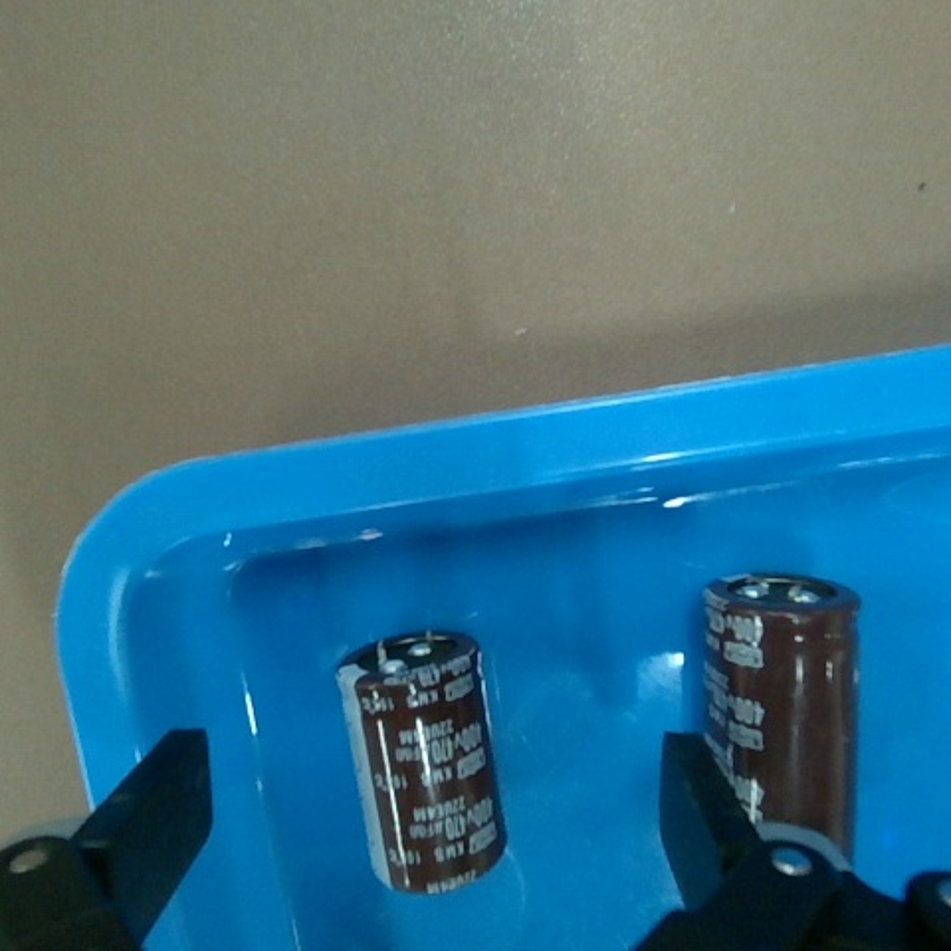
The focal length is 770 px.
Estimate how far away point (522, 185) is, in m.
0.164
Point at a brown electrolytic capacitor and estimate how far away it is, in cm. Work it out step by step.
Position in the image: (428, 763)
Edges: (403, 634), (446, 890)
Size in pixels = √((446 − 403)² + (890 − 634)²) = 260 px
True size ≈ 5.2 cm
Depth = focal length × true size ÷ size in pixels = 770 × 5.2 ÷ 260 = 15.4 cm
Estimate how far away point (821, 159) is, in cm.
16.1
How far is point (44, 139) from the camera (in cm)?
16.8
